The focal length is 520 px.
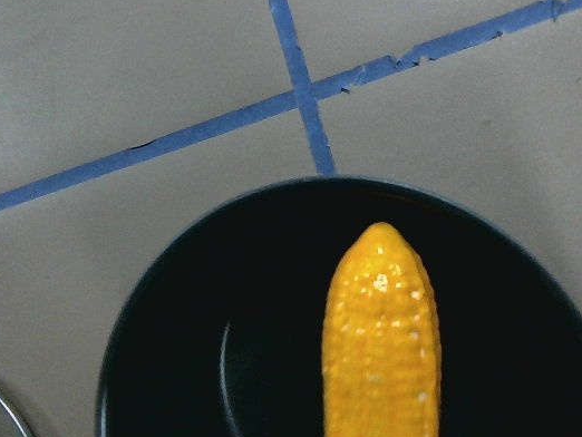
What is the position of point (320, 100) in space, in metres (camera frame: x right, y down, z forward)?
(0.015, -0.060, 0.262)

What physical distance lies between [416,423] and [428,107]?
148 mm

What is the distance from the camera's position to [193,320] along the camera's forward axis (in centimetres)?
24.8

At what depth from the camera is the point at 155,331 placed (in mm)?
235

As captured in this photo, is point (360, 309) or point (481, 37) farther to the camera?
point (481, 37)

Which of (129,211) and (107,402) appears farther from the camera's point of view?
(129,211)

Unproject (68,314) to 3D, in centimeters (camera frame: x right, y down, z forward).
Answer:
(-12.5, 5.4, 30.0)

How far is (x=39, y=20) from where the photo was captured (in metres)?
0.312

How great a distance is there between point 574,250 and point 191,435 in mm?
196

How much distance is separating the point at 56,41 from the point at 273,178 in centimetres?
16.0

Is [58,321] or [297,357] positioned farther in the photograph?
[58,321]

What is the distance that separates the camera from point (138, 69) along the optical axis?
0.956ft

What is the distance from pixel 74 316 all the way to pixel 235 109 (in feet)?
0.484

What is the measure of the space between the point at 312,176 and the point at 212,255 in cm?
6.5

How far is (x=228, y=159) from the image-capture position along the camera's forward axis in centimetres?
27.5

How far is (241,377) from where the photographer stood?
261 mm

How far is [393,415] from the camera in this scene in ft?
0.526

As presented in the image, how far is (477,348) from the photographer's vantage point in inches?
8.90

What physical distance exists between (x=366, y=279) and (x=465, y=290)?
0.072 meters

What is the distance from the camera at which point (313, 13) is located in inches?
10.38

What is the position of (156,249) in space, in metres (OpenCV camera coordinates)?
(-0.073, 0.017, 0.285)

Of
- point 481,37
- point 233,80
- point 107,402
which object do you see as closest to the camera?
point 107,402

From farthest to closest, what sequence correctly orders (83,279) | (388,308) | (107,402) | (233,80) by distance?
(83,279), (233,80), (107,402), (388,308)
